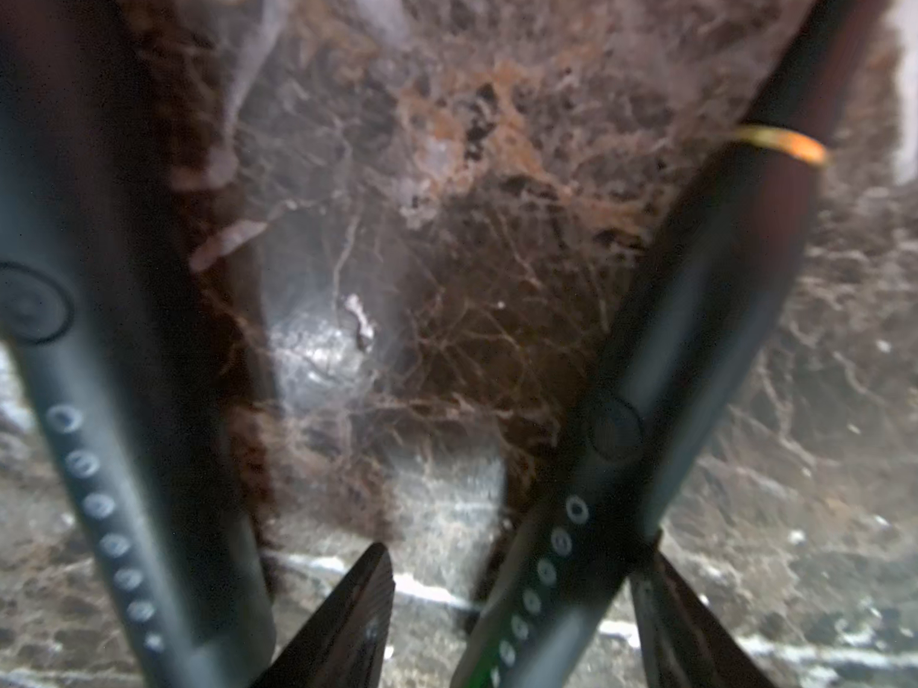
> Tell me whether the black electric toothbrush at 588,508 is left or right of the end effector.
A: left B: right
B: right
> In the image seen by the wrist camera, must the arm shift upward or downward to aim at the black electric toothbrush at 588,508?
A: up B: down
A: up
